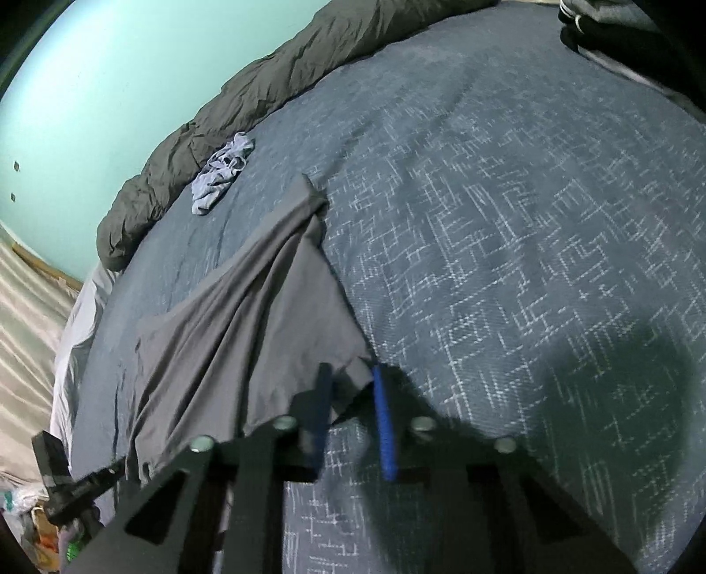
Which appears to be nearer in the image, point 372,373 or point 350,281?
point 372,373

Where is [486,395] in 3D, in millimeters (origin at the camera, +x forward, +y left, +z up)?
(92, -51, -35)

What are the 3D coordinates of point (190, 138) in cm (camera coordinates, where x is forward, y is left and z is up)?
(66.8, 54.3, 55.7)

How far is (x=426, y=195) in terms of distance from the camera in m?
0.157

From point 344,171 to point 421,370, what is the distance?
0.607 feet

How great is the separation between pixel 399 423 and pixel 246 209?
0.308 m

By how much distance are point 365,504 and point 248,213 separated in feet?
0.992

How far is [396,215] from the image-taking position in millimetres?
162

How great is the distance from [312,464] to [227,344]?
0.141 metres

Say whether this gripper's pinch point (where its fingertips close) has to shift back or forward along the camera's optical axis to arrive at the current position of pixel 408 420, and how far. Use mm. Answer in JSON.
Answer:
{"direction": "back", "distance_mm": 48}

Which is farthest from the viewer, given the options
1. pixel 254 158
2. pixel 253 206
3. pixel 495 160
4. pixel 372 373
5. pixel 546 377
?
pixel 254 158

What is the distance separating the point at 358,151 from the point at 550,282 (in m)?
0.203

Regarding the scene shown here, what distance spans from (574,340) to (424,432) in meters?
0.068

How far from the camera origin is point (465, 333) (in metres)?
0.109

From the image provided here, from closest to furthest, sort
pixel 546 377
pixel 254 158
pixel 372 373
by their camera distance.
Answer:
pixel 546 377
pixel 372 373
pixel 254 158

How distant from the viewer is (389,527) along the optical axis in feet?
0.278

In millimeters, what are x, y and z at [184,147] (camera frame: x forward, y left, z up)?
(672, 564, 528)

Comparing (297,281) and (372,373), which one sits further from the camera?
(297,281)

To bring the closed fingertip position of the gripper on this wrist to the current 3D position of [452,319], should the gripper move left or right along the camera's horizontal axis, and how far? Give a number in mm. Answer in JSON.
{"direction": "right", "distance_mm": 43}

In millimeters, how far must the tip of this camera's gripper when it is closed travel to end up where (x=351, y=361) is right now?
9

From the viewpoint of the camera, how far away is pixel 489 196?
13.1cm

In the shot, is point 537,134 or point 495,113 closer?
point 537,134

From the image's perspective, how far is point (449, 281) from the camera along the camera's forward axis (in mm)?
124

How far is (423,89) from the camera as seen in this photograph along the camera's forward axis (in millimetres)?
237

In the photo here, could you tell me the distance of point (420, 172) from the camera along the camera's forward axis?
16.9 cm

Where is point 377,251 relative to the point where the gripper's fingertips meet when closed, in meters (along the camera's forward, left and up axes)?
(0.029, -0.013, 0.068)

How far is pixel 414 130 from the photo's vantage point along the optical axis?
7.81 inches
